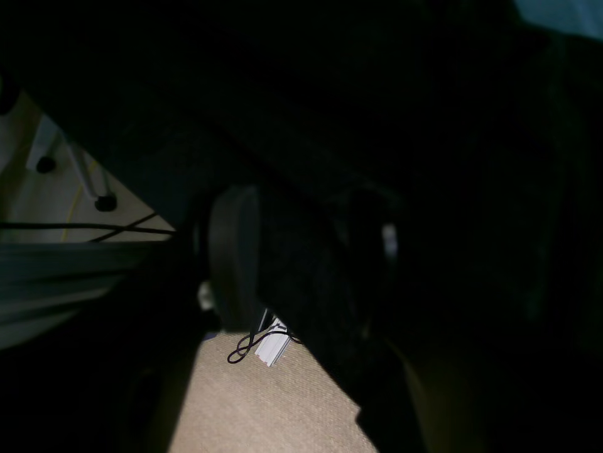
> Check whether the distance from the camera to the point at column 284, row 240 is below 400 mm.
Yes
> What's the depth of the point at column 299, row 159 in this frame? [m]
~0.181 m
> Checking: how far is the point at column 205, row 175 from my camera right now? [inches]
~8.2 in
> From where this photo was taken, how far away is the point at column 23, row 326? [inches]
~8.3 in
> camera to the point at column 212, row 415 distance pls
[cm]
~110.6 cm
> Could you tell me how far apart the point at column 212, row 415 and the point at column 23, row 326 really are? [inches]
~41.5 in
